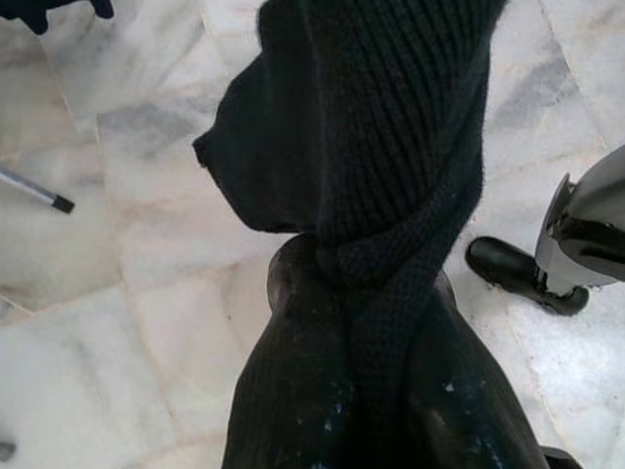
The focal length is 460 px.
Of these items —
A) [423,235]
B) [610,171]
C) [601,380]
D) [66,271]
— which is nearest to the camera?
[423,235]

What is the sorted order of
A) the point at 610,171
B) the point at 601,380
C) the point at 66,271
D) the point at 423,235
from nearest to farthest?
1. the point at 423,235
2. the point at 610,171
3. the point at 601,380
4. the point at 66,271

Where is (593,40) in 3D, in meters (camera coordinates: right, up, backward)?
(0.500, 0.346, -0.814)

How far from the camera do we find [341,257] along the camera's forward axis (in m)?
0.065

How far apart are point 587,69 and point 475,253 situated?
40.2cm

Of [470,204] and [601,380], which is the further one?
[601,380]

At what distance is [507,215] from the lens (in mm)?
740

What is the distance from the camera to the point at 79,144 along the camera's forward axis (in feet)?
2.802

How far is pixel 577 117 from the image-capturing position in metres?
0.775

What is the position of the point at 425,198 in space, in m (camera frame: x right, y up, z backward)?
(0.015, 0.005, -0.062)

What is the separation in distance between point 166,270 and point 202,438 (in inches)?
10.86

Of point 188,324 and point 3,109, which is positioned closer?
point 188,324

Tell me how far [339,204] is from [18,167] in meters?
0.968

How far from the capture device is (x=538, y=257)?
0.517m

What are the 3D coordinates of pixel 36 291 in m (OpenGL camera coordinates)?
(-0.470, -0.098, -0.787)

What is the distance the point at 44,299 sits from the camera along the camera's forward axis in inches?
30.76

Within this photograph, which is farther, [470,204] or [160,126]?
[160,126]

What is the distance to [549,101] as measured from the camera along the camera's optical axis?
31.01 inches

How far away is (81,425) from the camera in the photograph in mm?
723

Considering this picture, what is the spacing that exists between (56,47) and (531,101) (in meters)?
0.900

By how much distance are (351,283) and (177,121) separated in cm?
85.0

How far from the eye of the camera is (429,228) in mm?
63

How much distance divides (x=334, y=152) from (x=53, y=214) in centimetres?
89.0
